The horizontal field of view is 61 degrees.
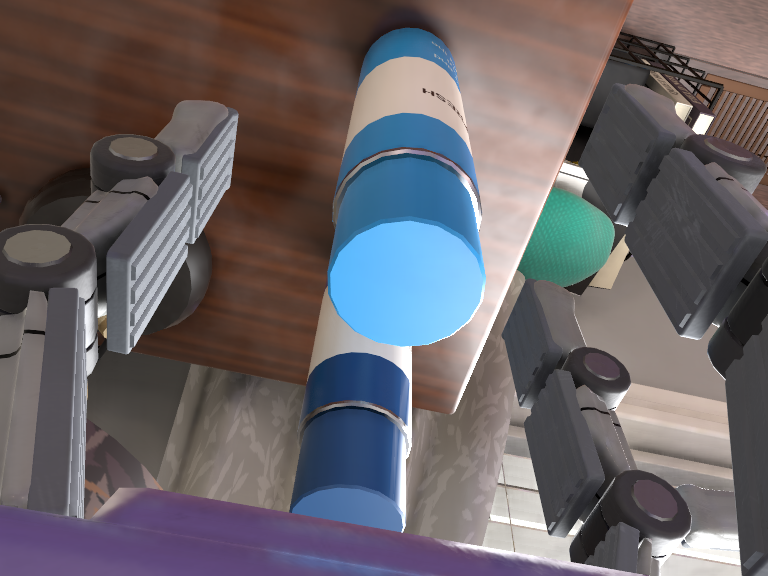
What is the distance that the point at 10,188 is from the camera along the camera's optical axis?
439 millimetres

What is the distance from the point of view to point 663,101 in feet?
0.444

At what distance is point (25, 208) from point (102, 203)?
0.379 meters

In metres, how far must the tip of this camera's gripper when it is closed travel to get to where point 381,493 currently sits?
0.158

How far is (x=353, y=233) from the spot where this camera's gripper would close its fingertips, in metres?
0.052

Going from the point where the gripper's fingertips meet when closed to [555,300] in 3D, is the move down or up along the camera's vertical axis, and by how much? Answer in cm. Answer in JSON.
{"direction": "down", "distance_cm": 1.9}

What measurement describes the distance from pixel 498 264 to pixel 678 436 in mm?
467

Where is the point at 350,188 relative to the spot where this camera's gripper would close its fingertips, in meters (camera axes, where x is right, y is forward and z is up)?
(-0.015, 0.085, 0.020)

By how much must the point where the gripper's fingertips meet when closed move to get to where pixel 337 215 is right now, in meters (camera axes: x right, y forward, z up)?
(-0.020, 0.096, 0.012)

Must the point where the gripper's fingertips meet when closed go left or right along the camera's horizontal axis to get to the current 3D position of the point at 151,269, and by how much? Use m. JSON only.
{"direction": "left", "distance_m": 0.041}

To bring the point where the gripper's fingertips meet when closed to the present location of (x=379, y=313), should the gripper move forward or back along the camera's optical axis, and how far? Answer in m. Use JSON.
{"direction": "forward", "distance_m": 0.067}

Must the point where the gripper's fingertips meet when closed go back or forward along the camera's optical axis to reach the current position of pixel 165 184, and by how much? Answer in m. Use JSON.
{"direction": "back", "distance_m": 0.031}

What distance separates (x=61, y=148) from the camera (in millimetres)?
421

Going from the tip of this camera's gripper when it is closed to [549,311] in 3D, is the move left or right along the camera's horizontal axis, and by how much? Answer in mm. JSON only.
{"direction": "right", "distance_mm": 39}

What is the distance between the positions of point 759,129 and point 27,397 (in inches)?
51.30

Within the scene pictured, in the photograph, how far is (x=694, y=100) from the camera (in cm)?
91.5

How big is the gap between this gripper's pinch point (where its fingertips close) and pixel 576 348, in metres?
0.053

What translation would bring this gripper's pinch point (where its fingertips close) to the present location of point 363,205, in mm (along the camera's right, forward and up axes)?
(-9, 61, 11)

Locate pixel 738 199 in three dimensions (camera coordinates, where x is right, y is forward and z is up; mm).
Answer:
(55, 100, 14)

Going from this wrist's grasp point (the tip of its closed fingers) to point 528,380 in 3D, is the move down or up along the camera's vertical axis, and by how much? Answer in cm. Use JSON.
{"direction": "down", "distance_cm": 3.8}
